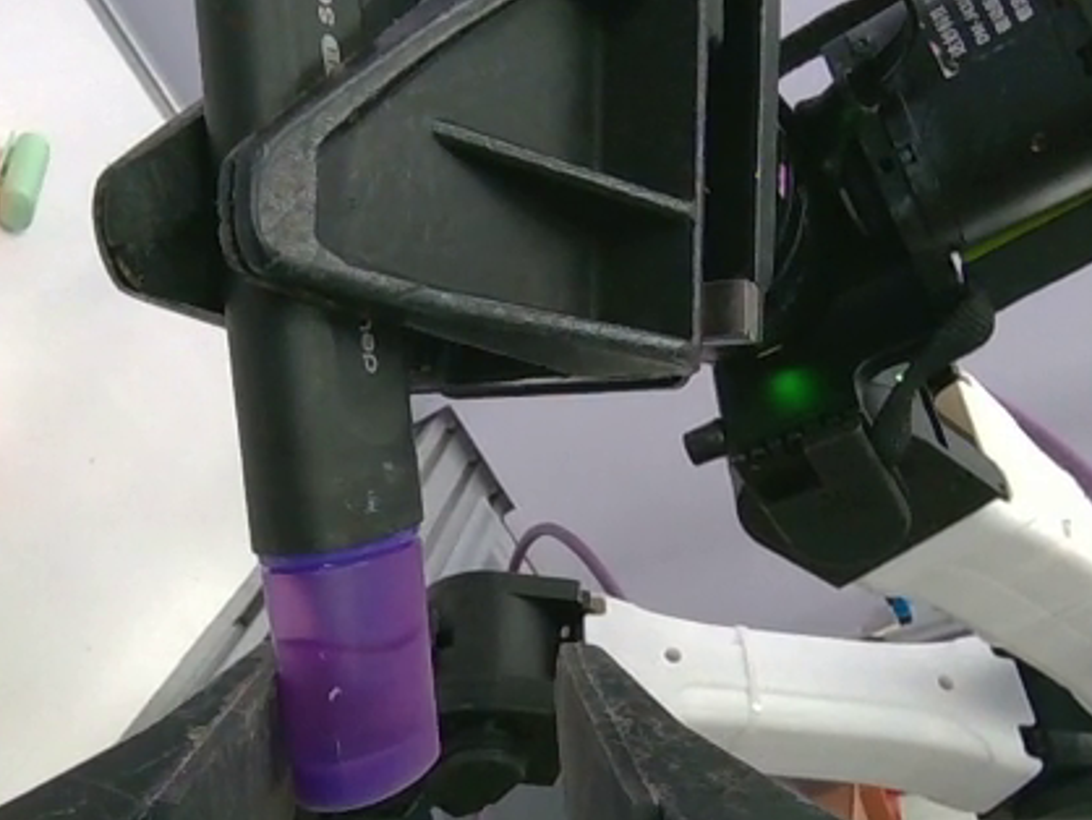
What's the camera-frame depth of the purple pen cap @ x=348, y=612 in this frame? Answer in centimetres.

12.2 centimetres

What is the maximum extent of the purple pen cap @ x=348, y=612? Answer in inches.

1.3 inches

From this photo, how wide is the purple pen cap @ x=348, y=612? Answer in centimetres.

2.0 centimetres

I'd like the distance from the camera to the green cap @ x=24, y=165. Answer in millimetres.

435 millimetres

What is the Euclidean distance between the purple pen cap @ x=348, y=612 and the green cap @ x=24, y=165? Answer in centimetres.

39.7 centimetres

